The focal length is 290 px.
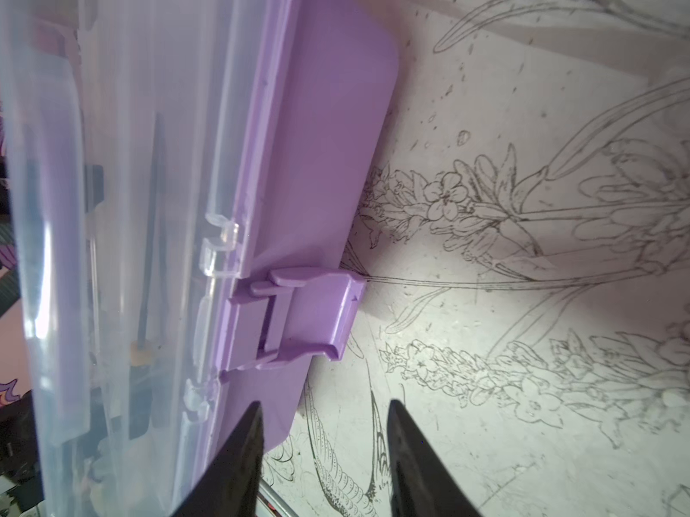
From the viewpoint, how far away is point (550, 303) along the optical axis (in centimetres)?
13.1

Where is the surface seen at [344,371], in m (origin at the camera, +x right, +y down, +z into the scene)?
(-0.001, 0.072, 0.201)

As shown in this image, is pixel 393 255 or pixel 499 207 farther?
pixel 393 255

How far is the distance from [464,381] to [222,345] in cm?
12.1

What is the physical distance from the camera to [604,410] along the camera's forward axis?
12.6 cm

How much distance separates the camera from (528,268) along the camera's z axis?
0.439ft

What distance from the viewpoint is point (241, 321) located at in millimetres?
106

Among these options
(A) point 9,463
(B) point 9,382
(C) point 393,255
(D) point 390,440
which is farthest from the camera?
(B) point 9,382

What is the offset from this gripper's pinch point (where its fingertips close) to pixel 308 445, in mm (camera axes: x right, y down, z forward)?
(-23, 89, 136)

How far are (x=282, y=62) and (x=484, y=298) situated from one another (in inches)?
5.00

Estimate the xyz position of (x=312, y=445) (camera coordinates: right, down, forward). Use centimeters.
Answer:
(-2.7, 13.7, 22.9)

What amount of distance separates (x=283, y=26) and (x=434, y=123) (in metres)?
0.096

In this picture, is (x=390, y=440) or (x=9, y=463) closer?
(x=390, y=440)

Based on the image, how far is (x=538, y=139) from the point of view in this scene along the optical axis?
0.412 ft

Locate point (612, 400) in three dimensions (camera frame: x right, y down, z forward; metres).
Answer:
(0.105, 0.052, 0.124)

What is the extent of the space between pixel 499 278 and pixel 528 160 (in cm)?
4.9

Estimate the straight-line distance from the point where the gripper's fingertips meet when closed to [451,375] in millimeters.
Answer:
89

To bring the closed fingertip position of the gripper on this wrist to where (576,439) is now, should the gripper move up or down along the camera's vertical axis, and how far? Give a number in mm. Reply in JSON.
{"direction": "down", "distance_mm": 23}

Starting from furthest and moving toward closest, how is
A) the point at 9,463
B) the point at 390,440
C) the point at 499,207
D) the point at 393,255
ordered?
the point at 9,463
the point at 393,255
the point at 499,207
the point at 390,440

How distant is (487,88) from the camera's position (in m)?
0.133

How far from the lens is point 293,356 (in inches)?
5.54

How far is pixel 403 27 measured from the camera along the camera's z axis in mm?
149

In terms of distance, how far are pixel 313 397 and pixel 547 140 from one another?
8.02 inches

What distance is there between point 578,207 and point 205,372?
159 millimetres

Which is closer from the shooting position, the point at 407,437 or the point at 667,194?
the point at 407,437

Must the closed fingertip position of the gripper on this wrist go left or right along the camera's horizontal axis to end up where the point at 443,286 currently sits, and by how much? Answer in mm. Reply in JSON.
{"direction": "right", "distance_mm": 57}

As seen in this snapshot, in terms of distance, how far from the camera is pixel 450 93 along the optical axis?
0.464ft
